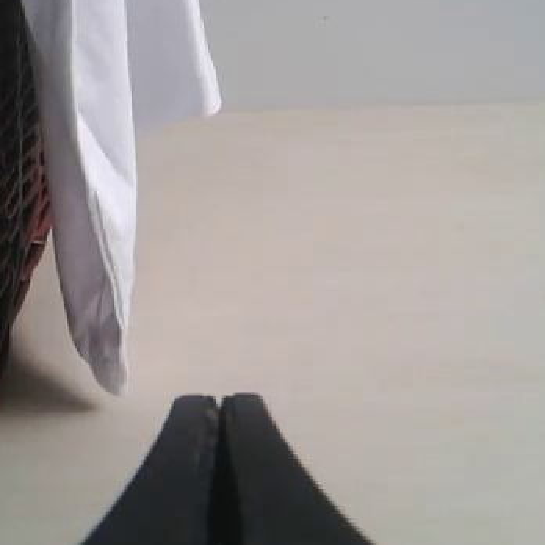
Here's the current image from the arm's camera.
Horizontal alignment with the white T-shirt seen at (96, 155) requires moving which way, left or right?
It's left for the white T-shirt seen at (96, 155).

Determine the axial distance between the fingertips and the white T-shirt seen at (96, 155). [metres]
0.201 m from the fingertips.

